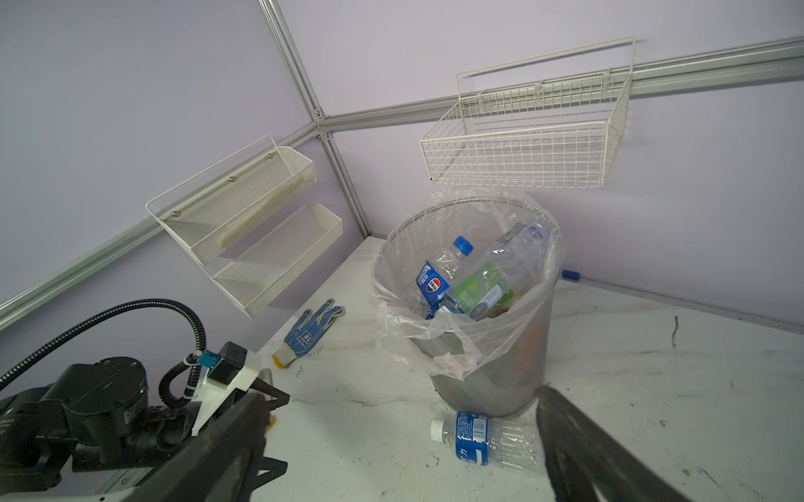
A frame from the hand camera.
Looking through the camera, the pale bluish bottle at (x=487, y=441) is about 413 millimeters away.
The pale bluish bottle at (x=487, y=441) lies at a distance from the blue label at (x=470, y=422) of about 32 millimeters.
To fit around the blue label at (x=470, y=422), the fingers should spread 46 millimeters.
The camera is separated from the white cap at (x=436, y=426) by 461 millimeters.
